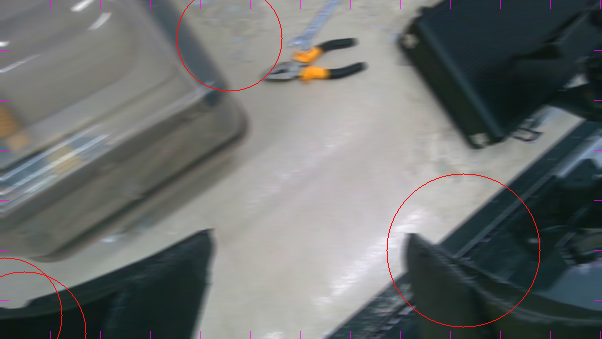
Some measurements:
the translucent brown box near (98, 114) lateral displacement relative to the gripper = left: 13.2 centimeters
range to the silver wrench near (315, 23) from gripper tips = 40.3 centimeters
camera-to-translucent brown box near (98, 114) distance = 19.9 centimeters
